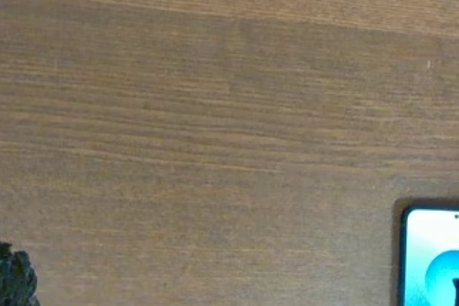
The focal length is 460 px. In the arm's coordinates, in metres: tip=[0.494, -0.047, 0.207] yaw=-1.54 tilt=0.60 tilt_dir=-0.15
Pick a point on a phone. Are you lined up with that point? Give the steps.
Phone: at (451, 235)
Where the gripper would land if it went straight down: (212, 216)
Offset right in the image ≈ 0.167 m
Offset up in the image ≈ -0.013 m
Image right, in the arm's axes = (cos(yaw), sin(yaw)) = (cos(-1.54), sin(-1.54)) = (0.031, -1.000)
Image up, in the arm's axes = (-sin(yaw), cos(yaw)) = (1.000, 0.031)
Move = offset right * image right + offset up * image up = 0.167 * (0.031, -1.000) + (-0.013) * (1.000, 0.031) = (-0.008, -0.167) m
New position = tip + move = (0.494, -0.047) + (-0.008, -0.167) = (0.486, -0.214) m
Length of the move = sqrt((-0.008)^2 + (-0.167)^2) = 0.167 m
Lined up (within 0.02 m)? 0.167 >= 0.02, so no
